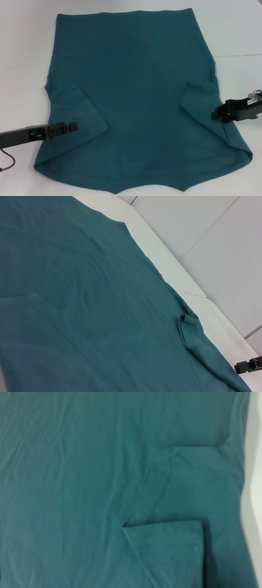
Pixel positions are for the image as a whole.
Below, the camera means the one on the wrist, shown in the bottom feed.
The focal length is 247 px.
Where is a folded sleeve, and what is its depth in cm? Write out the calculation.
Location: (172, 543)
Opposite edges: (137, 556), (203, 553)
Apparent size = √((203 - 137)² + (556 - 553)²) = 66 px
Actual size ≈ 6.4 cm
Depth = focal length × actual size / apparent size = 247 × 6.4 / 66 = 24.0 cm
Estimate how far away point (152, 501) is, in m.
0.253
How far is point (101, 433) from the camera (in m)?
0.315
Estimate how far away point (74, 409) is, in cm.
35.3
